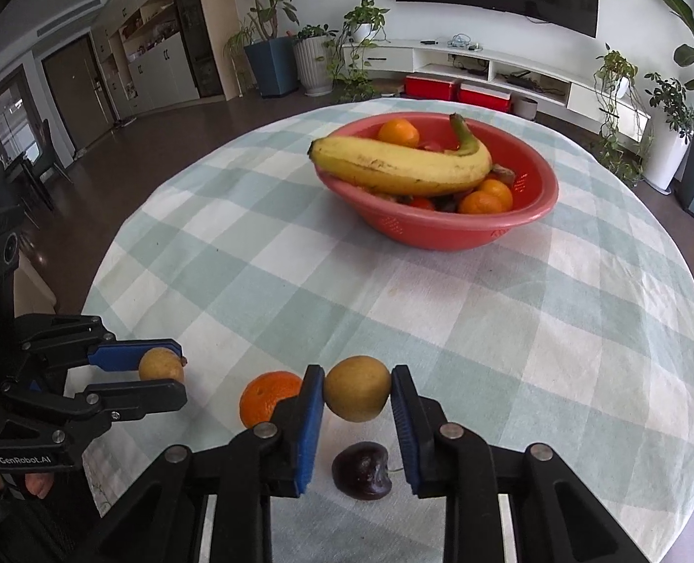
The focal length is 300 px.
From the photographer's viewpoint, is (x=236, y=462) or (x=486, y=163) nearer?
(x=236, y=462)

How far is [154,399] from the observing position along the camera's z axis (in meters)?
0.117

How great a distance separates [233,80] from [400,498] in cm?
332.1

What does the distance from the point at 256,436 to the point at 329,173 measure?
167 mm

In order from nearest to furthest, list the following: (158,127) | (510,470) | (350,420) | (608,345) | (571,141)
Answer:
(510,470)
(350,420)
(608,345)
(571,141)
(158,127)

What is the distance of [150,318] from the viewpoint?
209mm

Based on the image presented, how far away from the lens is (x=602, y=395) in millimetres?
130

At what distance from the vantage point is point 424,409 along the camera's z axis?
8.7 cm

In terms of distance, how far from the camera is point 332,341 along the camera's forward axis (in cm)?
18.4

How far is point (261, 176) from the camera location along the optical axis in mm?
318

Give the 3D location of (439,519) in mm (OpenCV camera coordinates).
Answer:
(45, 116, 109)

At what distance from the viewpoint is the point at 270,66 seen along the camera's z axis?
6.313 feet

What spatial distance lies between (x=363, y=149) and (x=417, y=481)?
0.568ft

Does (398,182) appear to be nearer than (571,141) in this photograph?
Yes

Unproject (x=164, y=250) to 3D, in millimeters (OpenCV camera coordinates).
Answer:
(-182, -32, 261)

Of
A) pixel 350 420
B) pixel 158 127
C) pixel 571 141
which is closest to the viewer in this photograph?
pixel 350 420

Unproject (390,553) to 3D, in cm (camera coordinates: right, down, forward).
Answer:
(2.0, 13.0, 10.0)

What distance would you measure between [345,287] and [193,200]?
227 millimetres

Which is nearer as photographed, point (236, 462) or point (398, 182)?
point (236, 462)

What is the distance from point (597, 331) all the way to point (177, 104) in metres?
4.231

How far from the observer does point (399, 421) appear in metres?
0.091

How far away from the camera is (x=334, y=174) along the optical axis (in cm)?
18.7

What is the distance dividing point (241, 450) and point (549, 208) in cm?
20.9
